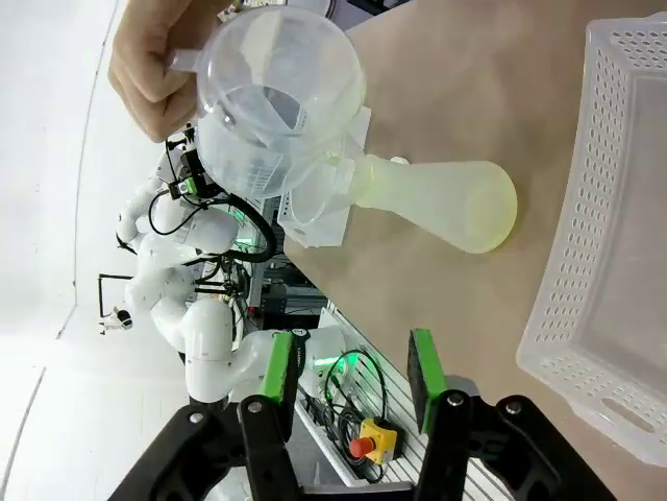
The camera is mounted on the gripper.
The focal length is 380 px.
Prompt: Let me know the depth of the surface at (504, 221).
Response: 36.6 cm

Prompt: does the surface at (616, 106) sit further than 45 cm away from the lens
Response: nope

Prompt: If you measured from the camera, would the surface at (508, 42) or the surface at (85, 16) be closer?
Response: the surface at (508, 42)

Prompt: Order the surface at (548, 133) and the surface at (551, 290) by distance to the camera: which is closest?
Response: the surface at (551, 290)

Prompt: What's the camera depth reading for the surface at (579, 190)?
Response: 23.8 cm

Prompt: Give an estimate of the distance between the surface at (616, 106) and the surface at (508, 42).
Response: 20.2 cm

